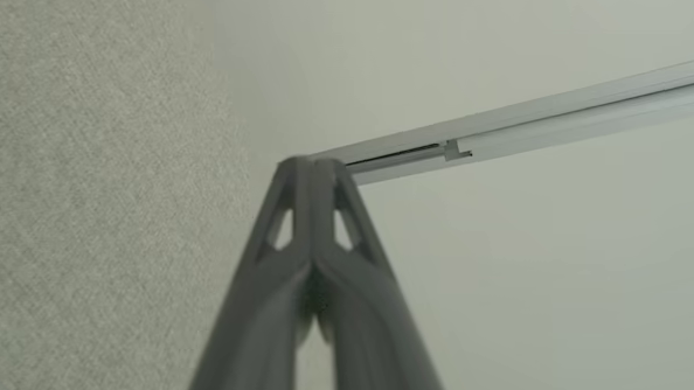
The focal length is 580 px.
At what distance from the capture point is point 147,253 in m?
0.249

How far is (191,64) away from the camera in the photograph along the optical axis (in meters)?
0.334

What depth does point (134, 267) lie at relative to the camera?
238 mm

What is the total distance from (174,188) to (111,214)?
2.08 inches

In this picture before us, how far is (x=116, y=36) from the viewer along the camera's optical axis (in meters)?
0.262

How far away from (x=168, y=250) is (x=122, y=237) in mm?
33

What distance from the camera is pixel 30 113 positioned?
0.198 metres

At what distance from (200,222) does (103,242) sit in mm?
77

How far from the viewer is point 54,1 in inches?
8.77

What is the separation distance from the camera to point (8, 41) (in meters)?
0.194

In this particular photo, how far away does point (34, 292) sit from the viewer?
0.609 ft

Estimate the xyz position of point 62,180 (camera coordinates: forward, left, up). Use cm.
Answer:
(20.7, 10.5, 0.5)

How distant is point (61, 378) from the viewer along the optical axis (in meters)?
0.191

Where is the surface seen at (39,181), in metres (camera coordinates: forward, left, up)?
(0.195, 0.108, 0.005)

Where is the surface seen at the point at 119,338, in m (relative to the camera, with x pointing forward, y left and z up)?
(0.221, 0.087, -0.055)
